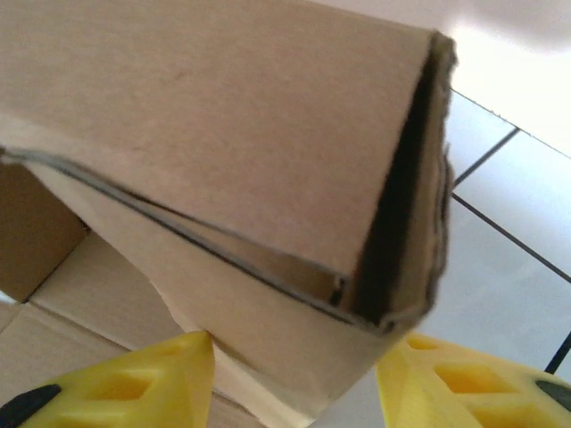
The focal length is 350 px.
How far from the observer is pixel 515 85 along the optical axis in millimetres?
259

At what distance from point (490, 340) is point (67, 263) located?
231mm

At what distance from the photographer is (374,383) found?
0.544ft

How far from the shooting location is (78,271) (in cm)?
19.3

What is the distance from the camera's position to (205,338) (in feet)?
0.28

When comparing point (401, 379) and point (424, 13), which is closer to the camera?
point (401, 379)

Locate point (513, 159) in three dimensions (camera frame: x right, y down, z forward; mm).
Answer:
(166, -43, 253)

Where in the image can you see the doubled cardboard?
(232, 144)

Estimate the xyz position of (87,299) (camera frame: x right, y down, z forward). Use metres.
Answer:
(-0.104, 0.043, 0.185)

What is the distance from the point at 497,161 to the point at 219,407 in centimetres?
24.0

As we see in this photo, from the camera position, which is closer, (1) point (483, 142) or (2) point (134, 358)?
(2) point (134, 358)

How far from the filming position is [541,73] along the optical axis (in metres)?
0.24

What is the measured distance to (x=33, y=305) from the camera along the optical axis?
0.18 m

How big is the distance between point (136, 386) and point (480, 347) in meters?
0.17

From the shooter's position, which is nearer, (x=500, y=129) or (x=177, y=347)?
(x=177, y=347)

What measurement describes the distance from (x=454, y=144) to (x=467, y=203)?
0.179ft

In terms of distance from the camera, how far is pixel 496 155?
0.835 feet

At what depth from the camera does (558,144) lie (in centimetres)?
25.8
